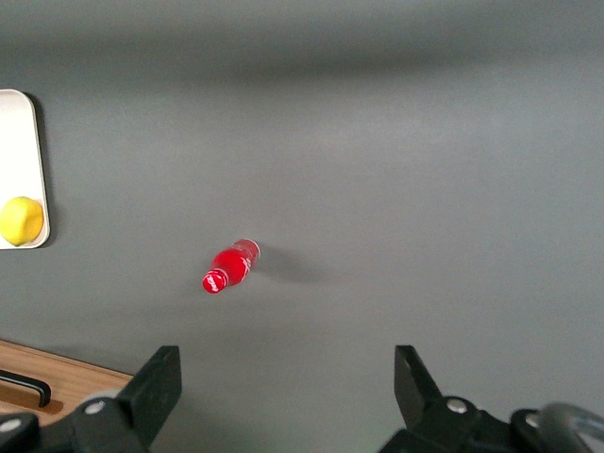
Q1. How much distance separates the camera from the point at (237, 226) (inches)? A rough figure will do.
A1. Estimated at 25 inches.

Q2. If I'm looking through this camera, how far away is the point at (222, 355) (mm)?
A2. Roughly 677 millimetres from the viewpoint.

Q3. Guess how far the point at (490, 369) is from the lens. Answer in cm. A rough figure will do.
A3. Around 67 centimetres.

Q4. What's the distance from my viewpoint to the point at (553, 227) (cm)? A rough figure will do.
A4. 63 centimetres or so.

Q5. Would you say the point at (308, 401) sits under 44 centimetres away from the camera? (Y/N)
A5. N

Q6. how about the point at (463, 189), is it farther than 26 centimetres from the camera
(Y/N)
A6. Y

